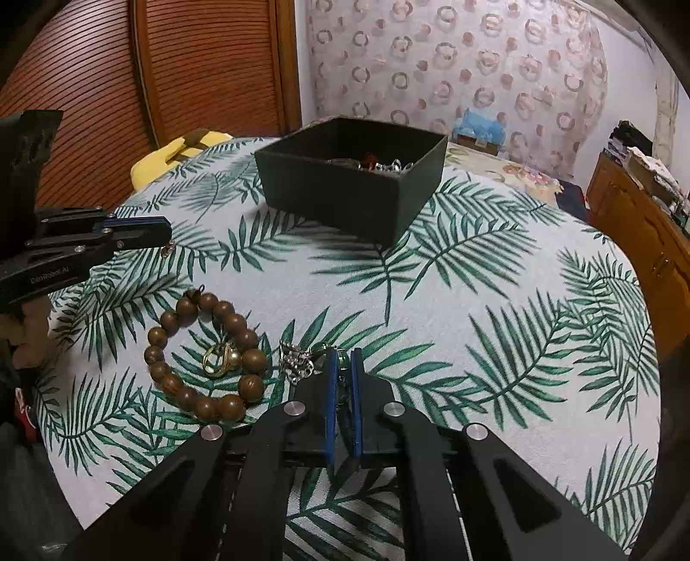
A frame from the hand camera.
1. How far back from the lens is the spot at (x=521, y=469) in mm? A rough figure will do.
About 46 millimeters
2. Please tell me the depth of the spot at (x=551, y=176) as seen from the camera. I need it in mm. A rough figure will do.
About 1382 millimeters
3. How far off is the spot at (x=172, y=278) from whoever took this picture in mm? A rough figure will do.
About 178 millimeters
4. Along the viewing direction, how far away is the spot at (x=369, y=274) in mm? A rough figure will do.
About 172 millimeters
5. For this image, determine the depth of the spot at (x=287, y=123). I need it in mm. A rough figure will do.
About 1208 millimeters
